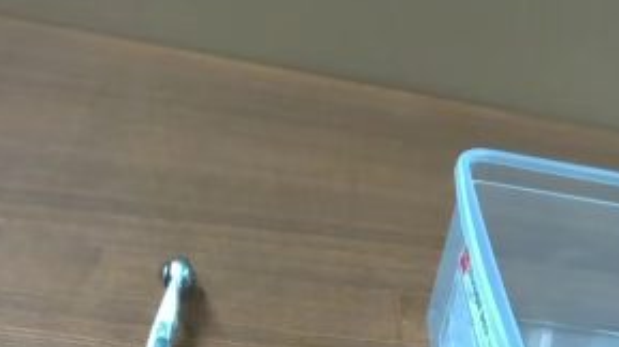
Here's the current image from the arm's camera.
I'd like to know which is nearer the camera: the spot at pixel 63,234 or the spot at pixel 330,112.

It's the spot at pixel 63,234.

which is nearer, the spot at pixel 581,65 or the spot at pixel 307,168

Pretty sure it's the spot at pixel 307,168.

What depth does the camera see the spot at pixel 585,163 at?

I'd say 56.4 centimetres.

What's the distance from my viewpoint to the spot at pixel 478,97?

It's roughly 62.5 centimetres from the lens.

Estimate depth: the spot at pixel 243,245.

That's 39.4 centimetres.

